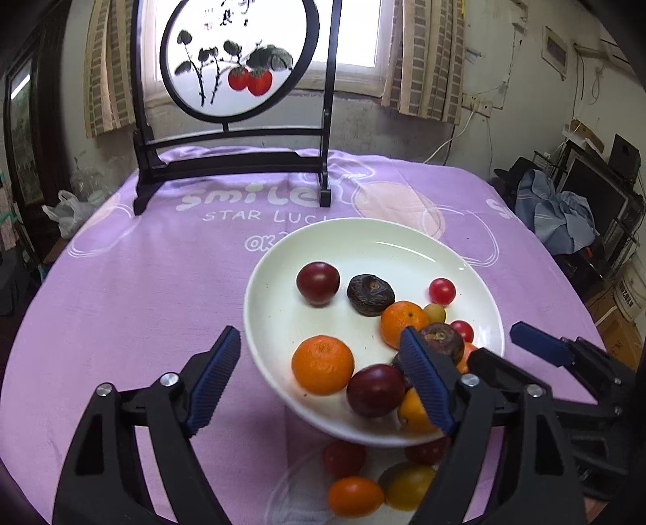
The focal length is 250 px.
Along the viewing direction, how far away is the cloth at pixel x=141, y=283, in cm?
24.1
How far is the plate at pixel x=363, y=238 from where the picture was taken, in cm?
30.1
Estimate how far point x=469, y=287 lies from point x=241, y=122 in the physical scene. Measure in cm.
101.3
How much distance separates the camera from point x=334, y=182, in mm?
445
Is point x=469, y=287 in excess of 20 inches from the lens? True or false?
False.
